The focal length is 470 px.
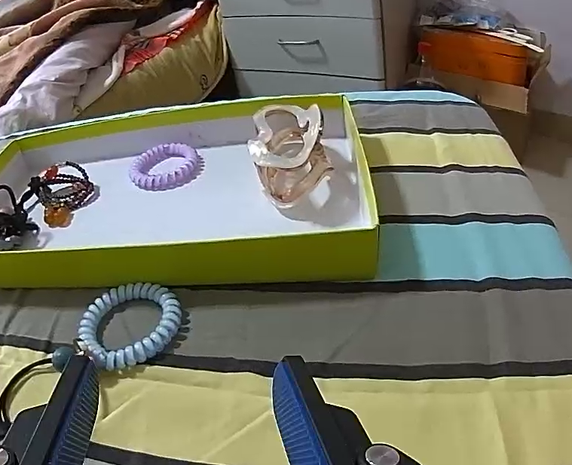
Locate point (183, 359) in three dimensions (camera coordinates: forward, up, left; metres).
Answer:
(0.206, -0.059, 0.046)

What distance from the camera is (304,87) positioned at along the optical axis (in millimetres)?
1075

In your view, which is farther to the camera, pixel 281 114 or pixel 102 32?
pixel 102 32

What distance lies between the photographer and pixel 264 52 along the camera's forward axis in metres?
1.051

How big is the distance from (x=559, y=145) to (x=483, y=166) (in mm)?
1191

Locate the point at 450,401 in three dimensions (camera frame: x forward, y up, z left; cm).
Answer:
(17.9, -6.9, -7.2)

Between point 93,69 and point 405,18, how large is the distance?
0.766m

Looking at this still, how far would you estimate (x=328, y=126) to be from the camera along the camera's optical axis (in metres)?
0.341

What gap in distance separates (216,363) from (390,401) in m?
0.080

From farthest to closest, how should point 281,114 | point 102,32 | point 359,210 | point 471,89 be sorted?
point 471,89 → point 102,32 → point 281,114 → point 359,210

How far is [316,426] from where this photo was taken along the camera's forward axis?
3.52 inches

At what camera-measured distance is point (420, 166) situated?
31.0 centimetres

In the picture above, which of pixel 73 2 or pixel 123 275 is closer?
pixel 123 275

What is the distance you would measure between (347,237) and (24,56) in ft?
3.138

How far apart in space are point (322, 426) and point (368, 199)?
0.167 metres

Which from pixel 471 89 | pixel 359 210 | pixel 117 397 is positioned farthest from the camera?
pixel 471 89

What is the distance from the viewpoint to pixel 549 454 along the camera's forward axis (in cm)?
15.3

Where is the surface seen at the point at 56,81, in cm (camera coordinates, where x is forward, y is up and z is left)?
(72.6, 28.0, 39.7)

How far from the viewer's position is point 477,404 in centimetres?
17.6

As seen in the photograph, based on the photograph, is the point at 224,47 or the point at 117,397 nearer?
the point at 117,397

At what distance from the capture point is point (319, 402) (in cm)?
9.7

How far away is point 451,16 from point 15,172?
1177 mm

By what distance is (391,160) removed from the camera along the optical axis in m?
0.316
